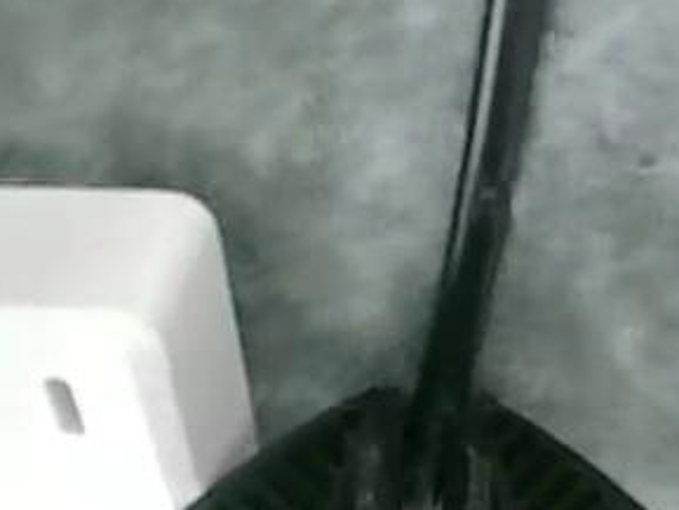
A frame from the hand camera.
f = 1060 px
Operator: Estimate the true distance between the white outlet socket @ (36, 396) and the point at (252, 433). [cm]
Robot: 3.2 cm
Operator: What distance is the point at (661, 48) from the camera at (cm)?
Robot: 10.1 cm
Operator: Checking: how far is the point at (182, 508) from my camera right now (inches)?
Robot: 4.5 in
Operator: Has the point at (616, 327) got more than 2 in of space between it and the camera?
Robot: yes
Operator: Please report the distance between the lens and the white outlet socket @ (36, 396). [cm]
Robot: 10.7 cm
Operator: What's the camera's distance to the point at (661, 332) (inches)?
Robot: 4.6 in
